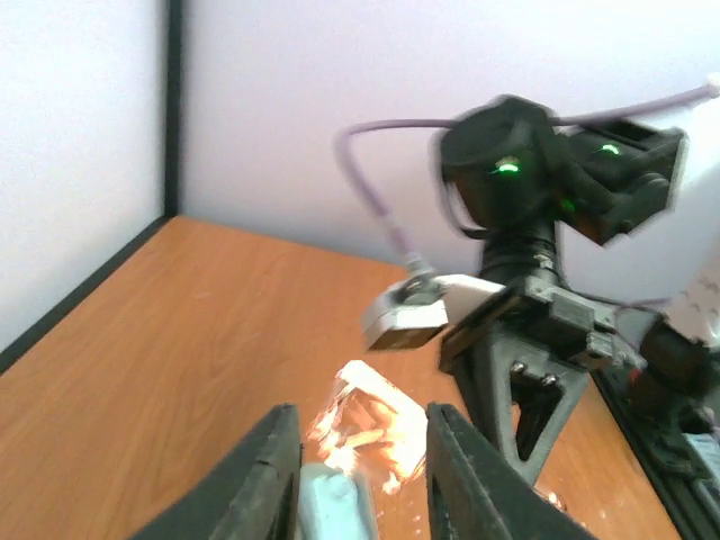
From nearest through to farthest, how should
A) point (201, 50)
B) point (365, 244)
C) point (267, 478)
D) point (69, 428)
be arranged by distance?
point (267, 478), point (69, 428), point (201, 50), point (365, 244)

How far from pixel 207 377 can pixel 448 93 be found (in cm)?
56.0

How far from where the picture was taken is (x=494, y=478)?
0.203 ft

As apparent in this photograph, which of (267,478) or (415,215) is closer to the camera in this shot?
(267,478)

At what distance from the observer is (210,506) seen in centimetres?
5.6

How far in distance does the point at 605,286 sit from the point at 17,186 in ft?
3.069

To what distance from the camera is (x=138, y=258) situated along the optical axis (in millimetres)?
651

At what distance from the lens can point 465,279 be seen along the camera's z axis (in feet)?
0.871

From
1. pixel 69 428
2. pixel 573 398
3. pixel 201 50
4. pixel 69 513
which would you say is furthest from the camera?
pixel 201 50

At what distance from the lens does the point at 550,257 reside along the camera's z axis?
11.60 inches

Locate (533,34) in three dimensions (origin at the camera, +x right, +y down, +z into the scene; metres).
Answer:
(0.269, -0.360, 0.661)

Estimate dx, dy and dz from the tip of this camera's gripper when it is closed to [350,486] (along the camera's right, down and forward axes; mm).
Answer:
(-6, 163, 309)

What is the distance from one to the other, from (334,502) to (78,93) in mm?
514

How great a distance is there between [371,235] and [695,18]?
0.586m

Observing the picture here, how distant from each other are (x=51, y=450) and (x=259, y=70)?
1.958ft

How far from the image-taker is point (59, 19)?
0.439m

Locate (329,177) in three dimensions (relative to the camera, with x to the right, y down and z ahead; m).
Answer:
(-0.048, -0.169, 0.788)

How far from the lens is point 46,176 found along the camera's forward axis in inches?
18.63

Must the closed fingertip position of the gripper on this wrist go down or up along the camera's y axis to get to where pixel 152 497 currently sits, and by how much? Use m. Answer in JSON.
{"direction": "down", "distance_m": 0.154}

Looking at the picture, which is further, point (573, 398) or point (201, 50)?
point (201, 50)

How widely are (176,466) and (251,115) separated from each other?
0.566 m

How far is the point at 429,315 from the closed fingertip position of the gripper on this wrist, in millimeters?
166

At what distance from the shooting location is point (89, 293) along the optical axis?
562 mm

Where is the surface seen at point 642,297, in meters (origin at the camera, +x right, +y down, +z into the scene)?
(0.567, 0.051, 0.862)

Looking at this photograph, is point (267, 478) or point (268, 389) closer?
point (267, 478)

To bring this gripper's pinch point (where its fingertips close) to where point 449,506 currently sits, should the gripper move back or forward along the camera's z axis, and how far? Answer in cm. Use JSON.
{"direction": "back", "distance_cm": 1.8}

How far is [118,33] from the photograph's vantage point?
54.7 cm
